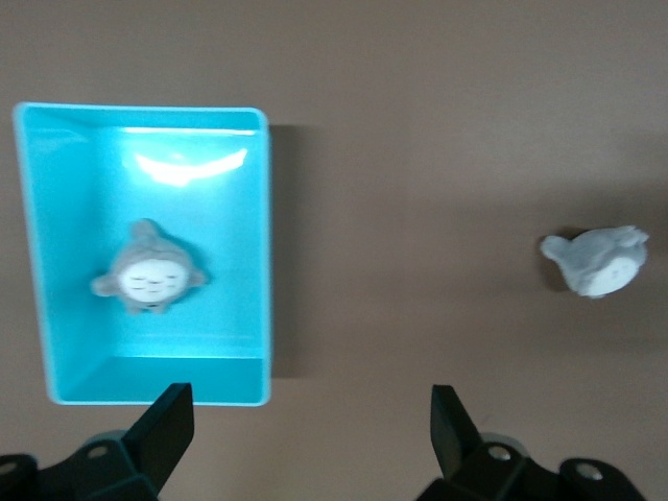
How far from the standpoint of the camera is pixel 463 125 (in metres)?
0.502

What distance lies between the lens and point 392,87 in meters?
0.490

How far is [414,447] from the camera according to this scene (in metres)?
0.589

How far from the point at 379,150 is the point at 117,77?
0.326 meters

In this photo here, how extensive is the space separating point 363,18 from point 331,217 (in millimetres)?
239

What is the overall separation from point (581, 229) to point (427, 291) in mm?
221

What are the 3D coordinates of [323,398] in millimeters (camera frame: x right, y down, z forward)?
(-20, 202, 568)

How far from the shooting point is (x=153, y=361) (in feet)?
1.767

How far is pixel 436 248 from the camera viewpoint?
20.94 inches

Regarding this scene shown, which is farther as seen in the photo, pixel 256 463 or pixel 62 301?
pixel 256 463

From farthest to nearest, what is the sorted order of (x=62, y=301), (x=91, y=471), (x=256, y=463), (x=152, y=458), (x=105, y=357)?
1. (x=256, y=463)
2. (x=105, y=357)
3. (x=62, y=301)
4. (x=152, y=458)
5. (x=91, y=471)

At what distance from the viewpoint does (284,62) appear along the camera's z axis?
1.578ft

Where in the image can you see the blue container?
[267, 261]

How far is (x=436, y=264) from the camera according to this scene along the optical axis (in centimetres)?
53.6

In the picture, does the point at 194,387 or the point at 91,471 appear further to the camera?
the point at 194,387

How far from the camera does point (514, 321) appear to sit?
21.88 inches

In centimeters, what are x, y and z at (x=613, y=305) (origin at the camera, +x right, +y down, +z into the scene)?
(38.3, 7.0, 55.6)

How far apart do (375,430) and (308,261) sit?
0.875 feet
